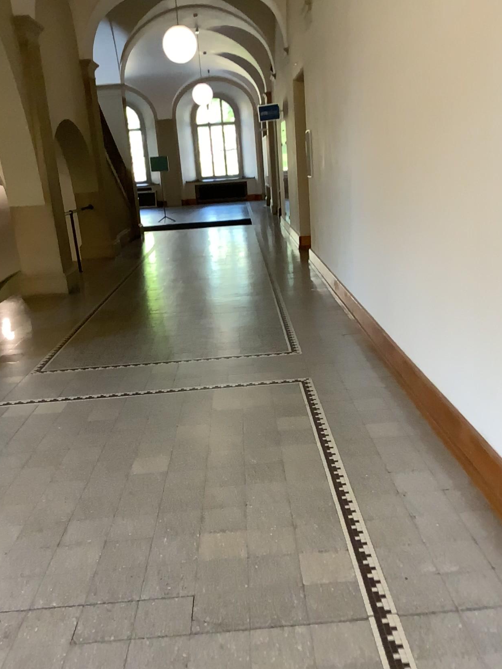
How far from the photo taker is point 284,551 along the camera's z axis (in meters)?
2.55

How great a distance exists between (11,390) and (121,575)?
8.65 ft

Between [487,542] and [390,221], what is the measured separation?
230 cm

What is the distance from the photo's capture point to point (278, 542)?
8.57 ft

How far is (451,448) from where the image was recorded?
126 inches

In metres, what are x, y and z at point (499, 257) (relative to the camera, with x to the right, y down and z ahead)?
(0.99, -0.31, 2.56)

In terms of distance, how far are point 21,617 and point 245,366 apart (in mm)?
2779

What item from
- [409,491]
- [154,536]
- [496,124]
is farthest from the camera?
[409,491]

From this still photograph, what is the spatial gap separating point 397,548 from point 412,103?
238cm

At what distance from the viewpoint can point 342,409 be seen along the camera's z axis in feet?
12.9

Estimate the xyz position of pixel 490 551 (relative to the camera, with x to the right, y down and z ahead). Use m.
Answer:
(0.92, 0.83, 2.44)

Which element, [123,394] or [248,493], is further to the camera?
[123,394]

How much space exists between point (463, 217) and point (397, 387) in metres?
1.62

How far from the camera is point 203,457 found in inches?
135

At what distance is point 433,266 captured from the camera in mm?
3397

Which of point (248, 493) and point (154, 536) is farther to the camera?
point (248, 493)

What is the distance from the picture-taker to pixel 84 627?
86.4 inches

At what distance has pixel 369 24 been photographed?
4387 mm

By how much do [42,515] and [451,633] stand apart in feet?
6.06

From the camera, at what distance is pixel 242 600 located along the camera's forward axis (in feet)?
7.48

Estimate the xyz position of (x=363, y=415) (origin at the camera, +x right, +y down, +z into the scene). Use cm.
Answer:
(67, 48, 383)

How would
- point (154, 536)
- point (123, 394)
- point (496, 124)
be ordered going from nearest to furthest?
point (496, 124) < point (154, 536) < point (123, 394)
